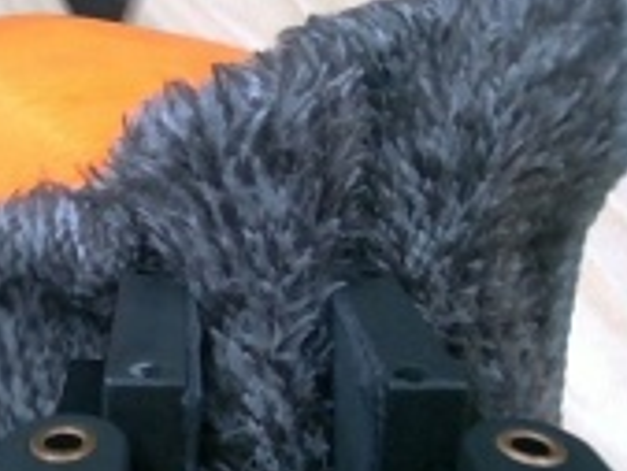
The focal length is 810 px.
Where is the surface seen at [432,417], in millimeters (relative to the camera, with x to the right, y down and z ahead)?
(10, 16, 74)

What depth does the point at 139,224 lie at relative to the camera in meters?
0.086

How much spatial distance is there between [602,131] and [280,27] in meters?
0.270

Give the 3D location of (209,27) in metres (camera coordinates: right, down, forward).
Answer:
(-0.047, -0.092, 0.356)

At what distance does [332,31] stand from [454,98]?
0.051 feet

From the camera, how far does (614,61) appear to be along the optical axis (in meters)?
0.100

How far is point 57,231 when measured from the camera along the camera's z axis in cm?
8.3

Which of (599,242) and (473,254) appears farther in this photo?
(599,242)

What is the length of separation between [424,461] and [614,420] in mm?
167

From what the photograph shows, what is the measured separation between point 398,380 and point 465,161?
0.031 meters

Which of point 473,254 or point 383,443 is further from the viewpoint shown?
point 473,254

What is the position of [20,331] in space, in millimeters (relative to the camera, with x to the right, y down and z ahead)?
(-32, 11, 84)

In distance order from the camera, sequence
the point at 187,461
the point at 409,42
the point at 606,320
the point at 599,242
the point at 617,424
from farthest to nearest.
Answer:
the point at 599,242 → the point at 606,320 → the point at 617,424 → the point at 409,42 → the point at 187,461

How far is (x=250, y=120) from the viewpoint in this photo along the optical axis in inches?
3.33

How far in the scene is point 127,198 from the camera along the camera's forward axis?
0.280ft

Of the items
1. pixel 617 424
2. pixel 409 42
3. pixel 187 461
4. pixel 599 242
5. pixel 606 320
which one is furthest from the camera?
pixel 599 242

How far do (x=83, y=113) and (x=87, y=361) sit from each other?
4.2 cm

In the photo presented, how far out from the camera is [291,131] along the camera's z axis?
0.086 metres

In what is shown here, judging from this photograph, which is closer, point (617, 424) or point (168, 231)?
point (168, 231)

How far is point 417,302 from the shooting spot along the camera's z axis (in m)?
0.098

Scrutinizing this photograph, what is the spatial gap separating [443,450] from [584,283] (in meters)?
0.197

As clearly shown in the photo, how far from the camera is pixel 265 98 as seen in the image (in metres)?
0.085

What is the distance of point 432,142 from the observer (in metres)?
0.094
